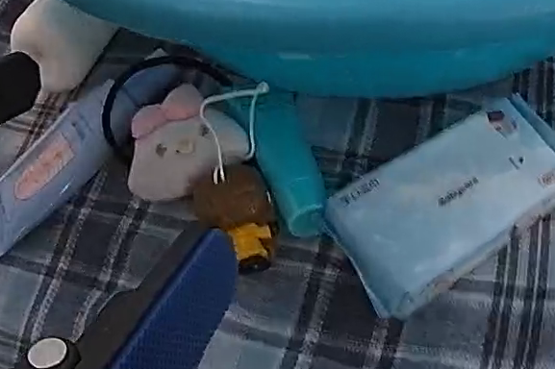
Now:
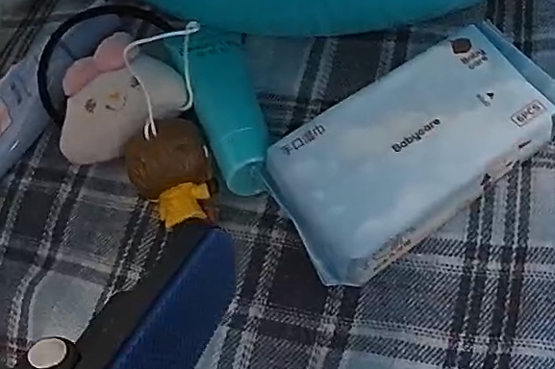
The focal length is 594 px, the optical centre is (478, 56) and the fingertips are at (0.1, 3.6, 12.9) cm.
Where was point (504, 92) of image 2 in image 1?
[532, 158]
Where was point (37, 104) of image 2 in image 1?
[100, 141]
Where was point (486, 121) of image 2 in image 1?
[516, 182]
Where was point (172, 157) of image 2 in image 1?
[238, 200]
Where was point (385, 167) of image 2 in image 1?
[431, 218]
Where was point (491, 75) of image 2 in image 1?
[520, 142]
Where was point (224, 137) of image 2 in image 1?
[285, 185]
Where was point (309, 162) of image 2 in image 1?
[365, 211]
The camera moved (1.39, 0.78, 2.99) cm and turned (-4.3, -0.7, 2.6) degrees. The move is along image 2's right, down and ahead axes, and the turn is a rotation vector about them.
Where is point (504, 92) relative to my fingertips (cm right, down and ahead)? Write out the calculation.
Same point in image 1: (532, 158)
Lens distortion: small
Without the rotation = (532, 158) rotated by (4.3, 0.7, -2.6) degrees = (542, 110)
Disparity in x = 542 - 504 = 38 px
Pixels from centre = 542 - 478 = 64 px
Depth = (focal length × move right - pixels from centre × move ahead) / disparity = (594 × 1.39 - 64 × 2.99) / 38 = (825.66 - 191.36) / 38 = 634.3 / 38 = 16.7 cm
Right of the camera = (x - centre x) × depth / focal length = (504 - 478) × 16.7 / 594 = 0.7 cm
Down from the camera = (y - centre y) × depth / focal length = (92 - 56) × 16.7 / 594 = 1.0 cm
Offset = (right, down, depth) - fingertips = (0.7, 1.0, 16.7) - (0.1, 3.6, 12.9) = (0.6, -2.6, 3.8) cm
Would the fingertips close on that exact spot? no
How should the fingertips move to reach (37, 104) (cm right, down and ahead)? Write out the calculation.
Same point in image 1: (100, 141)
Lens distortion: too large to triangulate
Depth ≈ 16.4 cm
Right of the camera ≈ -15.4 cm
Down from the camera ≈ 1.7 cm
Offset = (right, down, depth) - fingertips = (-15.4, 1.7, 16.4) - (0.1, 3.6, 12.9) = (-15.5, -1.9, 3.5) cm
Would the fingertips close on that exact spot? no
